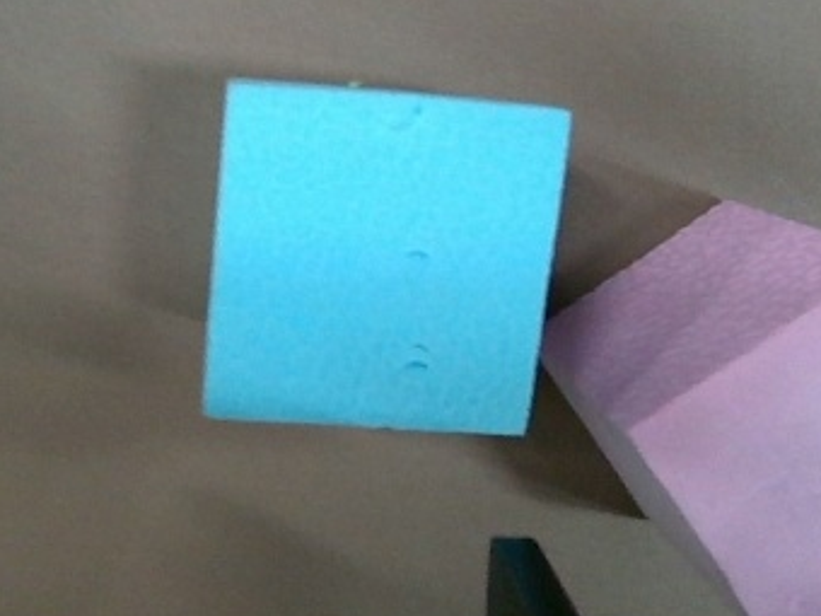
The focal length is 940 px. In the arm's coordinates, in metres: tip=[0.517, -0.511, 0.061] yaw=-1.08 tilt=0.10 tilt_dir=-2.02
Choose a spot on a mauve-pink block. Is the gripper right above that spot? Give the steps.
Mauve-pink block: pixel (788, 426)
Going straight down, the gripper lands at: (215, 436)
Error right in the image ≈ 0.109 m
Error up in the image ≈ 0.021 m
Image right, in the arm's axes = (cos(yaw), sin(yaw)) = (cos(-1.08), sin(-1.08)) = (0.471, -0.882)
Image up, in the arm's axes = (-sin(yaw), cos(yaw)) = (0.882, 0.471)
Move = error right · image right + error up · image up = 0.109 · (0.471, -0.882) + 0.021 · (0.882, 0.471) = (0.070, -0.086) m
Target = tip + move = (0.517, -0.511) + (0.070, -0.086) = (0.587, -0.597) m
Length of the move = √(0.070² + (-0.086)²) = 0.111 m
Lined up (within 0.02 m)? 0.111 ≥ 0.02, so no
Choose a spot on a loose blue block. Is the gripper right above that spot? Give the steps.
Loose blue block: pixel (387, 257)
Going straight down, the gripper lands at: (215, 436)
Error right in the image ≈ 0.032 m
Error up in the image ≈ 0.056 m
Image right, in the arm's axes = (cos(yaw), sin(yaw)) = (cos(-1.08), sin(-1.08)) = (0.471, -0.882)
Image up, in the arm's axes = (-sin(yaw), cos(yaw)) = (0.882, 0.471)
Move = error right · image right + error up · image up = 0.032 · (0.471, -0.882) + 0.056 · (0.882, 0.471) = (0.064, -0.002) m
Target = tip + move = (0.517, -0.511) + (0.064, -0.002) = (0.581, -0.513) m
Length of the move = √(0.064² + (-0.002)²) = 0.064 m
Lined up (within 0.02 m)? 0.064 ≥ 0.02, so no
